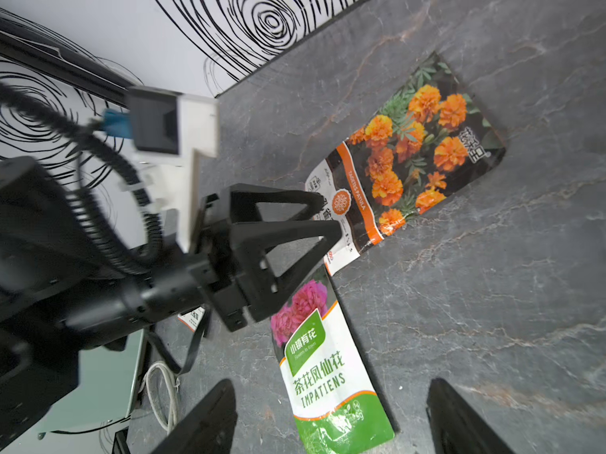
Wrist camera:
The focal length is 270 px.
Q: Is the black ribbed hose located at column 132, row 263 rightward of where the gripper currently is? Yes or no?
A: No
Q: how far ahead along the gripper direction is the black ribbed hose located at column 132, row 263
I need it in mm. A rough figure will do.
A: ~84 millimetres
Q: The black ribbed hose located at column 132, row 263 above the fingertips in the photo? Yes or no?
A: Yes
